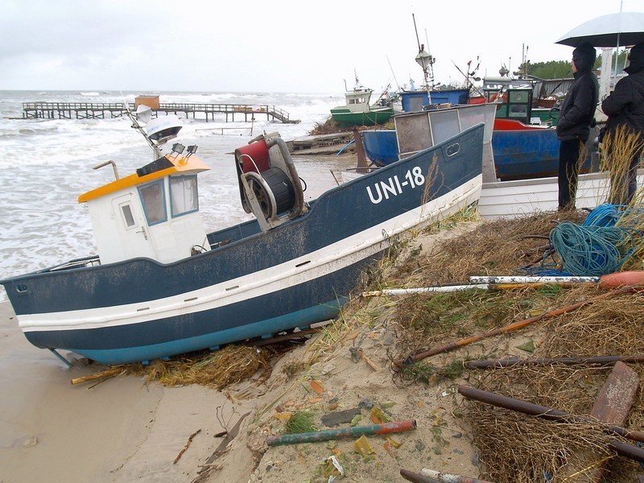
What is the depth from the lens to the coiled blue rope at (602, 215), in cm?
377.1
